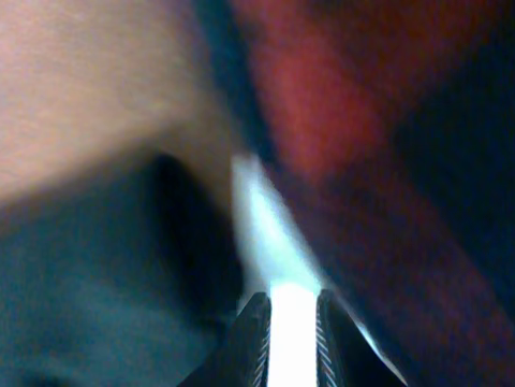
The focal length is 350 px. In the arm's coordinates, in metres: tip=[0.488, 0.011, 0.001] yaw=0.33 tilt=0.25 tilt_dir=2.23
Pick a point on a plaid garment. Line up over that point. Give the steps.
Plaid garment: pixel (438, 114)
Going straight down, the gripper lands at: (296, 297)
Error right in the picture ≈ 0.038 m
Error up in the picture ≈ 0.056 m
Picture right, in the arm's axes = (cos(yaw), sin(yaw)) = (cos(0.33), sin(0.33)) = (0.946, 0.324)
Picture up, in the arm's axes = (-sin(yaw), cos(yaw)) = (-0.324, 0.946)
Move = error right · picture right + error up · picture up = 0.038 · (0.946, 0.324) + 0.056 · (-0.324, 0.946) = (0.018, 0.065) m
Target = tip + move = (0.488, 0.011) + (0.018, 0.065) = (0.506, 0.076) m
Length of the move = √(0.018² + 0.065²) = 0.067 m
Lined up before moving (within 0.02 m)? 0.067 ≥ 0.02, so no
